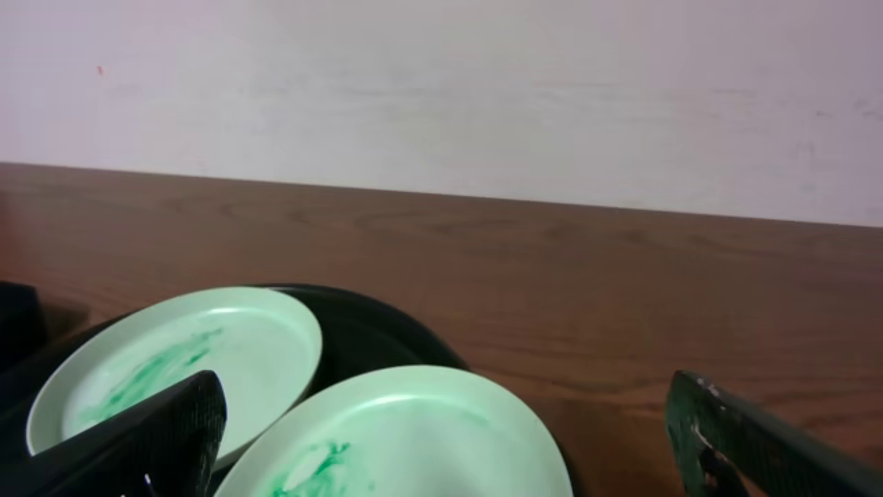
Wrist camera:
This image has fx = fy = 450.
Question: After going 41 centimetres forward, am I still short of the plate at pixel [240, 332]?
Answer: no

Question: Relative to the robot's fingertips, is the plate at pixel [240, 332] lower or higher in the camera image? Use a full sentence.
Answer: In the camera image, the plate at pixel [240, 332] appears higher than the robot's fingertips.

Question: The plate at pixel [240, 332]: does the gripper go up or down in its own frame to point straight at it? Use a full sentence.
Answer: In gripper coordinates, pointing straight at the plate at pixel [240, 332] requires the gripper to move down.

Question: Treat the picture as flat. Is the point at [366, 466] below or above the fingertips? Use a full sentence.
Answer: The point at [366, 466] appears below the fingertips in the picture.

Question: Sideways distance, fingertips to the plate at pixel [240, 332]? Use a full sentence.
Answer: I need to move sideways to line up with the plate at pixel [240, 332], and the move is 16.3 centimetres left.

